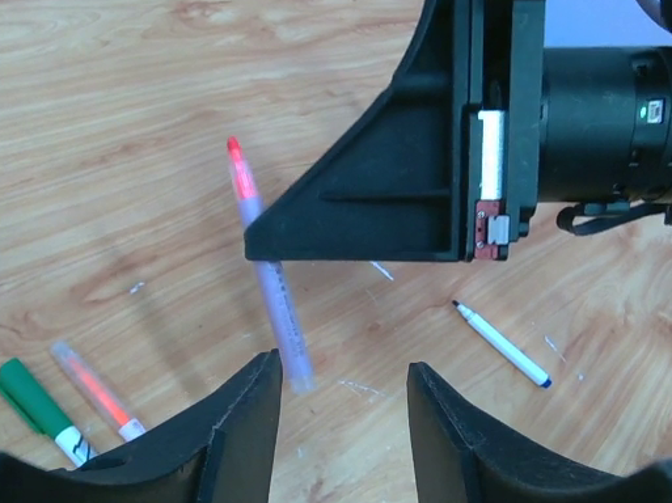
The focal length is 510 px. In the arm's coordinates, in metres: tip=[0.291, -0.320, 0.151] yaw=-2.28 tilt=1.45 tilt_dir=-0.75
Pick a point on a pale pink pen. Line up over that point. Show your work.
Pale pink pen: pixel (277, 294)
Spot straight below the gripper: (247, 476)
Offset right in the picture ~ -0.013 m (measured in the arm's xy plane; from this camera angle, the point appears right of the landing spot)
Offset up in the picture ~ 0.048 m
Picture right, in the arm's axes = (cos(yaw), sin(yaw)) = (cos(-2.28), sin(-2.28)) = (-0.651, -0.759)
Picture up, in the arm's axes = (-sin(yaw), cos(yaw)) = (0.759, -0.651)
Move = offset right * picture right + offset up * picture up = -0.013 * (-0.651, -0.759) + 0.048 * (0.759, -0.651) = (0.045, -0.021) m
Goal = tip + move = (0.291, -0.320) + (0.045, -0.021) = (0.336, -0.341) m
Length of the move = sqrt(0.045**2 + (-0.021)**2) = 0.050 m
Lined up before the move (within 0.02 m)? 0.050 >= 0.02, so no
